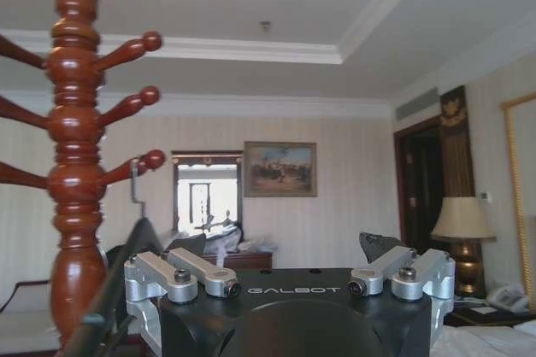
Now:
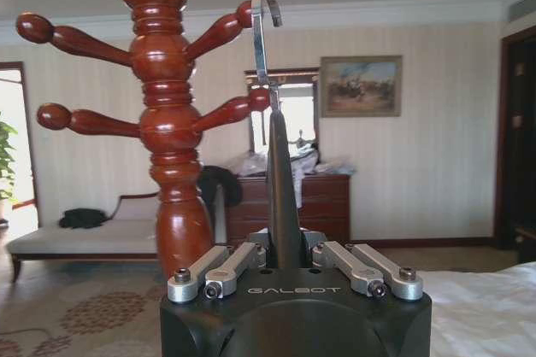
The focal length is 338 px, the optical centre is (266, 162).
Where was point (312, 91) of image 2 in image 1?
[236, 173]
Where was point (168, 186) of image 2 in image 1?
[69, 233]
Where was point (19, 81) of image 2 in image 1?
out of view
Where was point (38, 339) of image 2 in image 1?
out of view
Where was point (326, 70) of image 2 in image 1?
[249, 153]
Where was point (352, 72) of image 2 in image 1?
[273, 155]
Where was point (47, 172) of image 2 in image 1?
out of view
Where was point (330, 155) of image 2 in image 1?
[253, 233]
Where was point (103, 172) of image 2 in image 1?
[0, 254]
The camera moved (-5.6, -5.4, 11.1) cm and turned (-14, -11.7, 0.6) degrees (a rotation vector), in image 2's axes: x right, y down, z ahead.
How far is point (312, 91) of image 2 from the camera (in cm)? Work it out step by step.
Match in image 1: (236, 173)
Lens distortion: small
With the camera's turn undone = (236, 173) rotated by (14, 11.7, -0.6) degrees = (305, 89)
Shift in x = 305 − 312 = -7 px, too small to triangulate
Estimated depth ≈ 340.6 cm
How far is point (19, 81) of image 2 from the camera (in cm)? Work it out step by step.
Match in image 1: out of view, so can't triangulate
Estimated depth ≈ 365.5 cm
